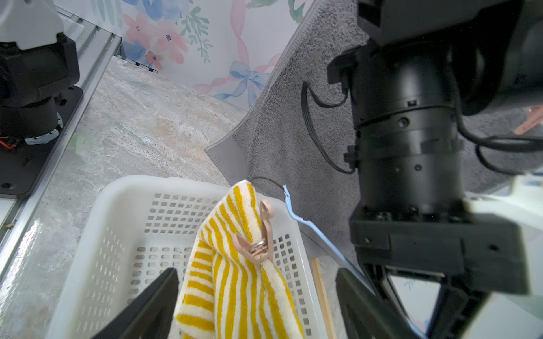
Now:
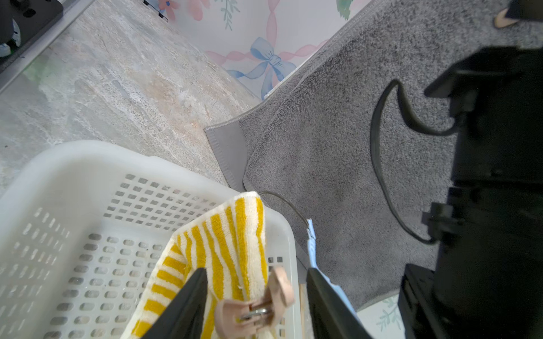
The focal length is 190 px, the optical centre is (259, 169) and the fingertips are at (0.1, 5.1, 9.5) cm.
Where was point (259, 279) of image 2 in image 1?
[257, 231]
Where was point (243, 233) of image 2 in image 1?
[242, 206]
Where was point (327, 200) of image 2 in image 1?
[320, 180]
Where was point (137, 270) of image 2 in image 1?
[177, 269]
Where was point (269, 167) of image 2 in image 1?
[264, 165]
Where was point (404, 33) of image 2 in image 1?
[333, 34]
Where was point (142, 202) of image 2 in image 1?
[170, 213]
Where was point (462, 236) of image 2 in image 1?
[361, 159]
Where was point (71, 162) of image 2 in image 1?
[120, 192]
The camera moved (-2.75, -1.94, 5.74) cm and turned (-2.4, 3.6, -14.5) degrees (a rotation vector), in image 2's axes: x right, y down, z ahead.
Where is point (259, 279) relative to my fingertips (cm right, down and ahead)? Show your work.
Match in image 1: (257, 231)
Lens distortion: small
Without the rotation = (257, 231) rotated by (2.4, -3.6, 14.5) degrees = (231, 219)
Disparity in y = 219 - 279 = -60 px
Pixels from centre = 219 - 169 = 50 px
Depth = (focal length * move down - pixels from centre * move ahead) / disparity = (190 * (-1.94) - 50 * 5.74) / (-60) = (-368.6 - 287) / (-60) = -655.6 / (-60) = 10.9 cm
Right of the camera ≈ 0.0 cm
Down from the camera ≈ 5.9 cm
From the fingertips = (right, down, depth) - fingertips = (0.0, 5.9, 10.9) - (0.1, 5.1, 9.5) = (-0.1, 0.8, 1.4) cm
Between the fingers? maybe
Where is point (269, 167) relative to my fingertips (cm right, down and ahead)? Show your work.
Match in image 1: (264, 165)
Lens distortion: small
Without the rotation = (264, 165) rotated by (2.4, -3.6, 14.5) degrees = (254, 157)
Disparity in x = 254 - 269 = -15 px
Pixels from centre = 254 - 259 = -5 px
Depth = (focal length * move right - pixels from centre * move ahead) / disparity = (190 * (-2.75) - (-5) * 5.74) / (-15) = (-522.5 - (-28.7)) / (-15) = -493.8 / (-15) = 32.9 cm
Right of the camera = (x - centre x) * depth / focal length = (269 - 259) * 32.9 / 190 = 1.7 cm
Down from the camera = (y - centre y) * depth / focal length = (167 - 169) * 32.9 / 190 = -0.3 cm
From the fingertips = (right, down, depth) - fingertips = (1.7, -0.3, 32.9) - (0.1, 5.1, 9.5) = (1.6, -5.4, 23.4) cm
Between the fingers? no
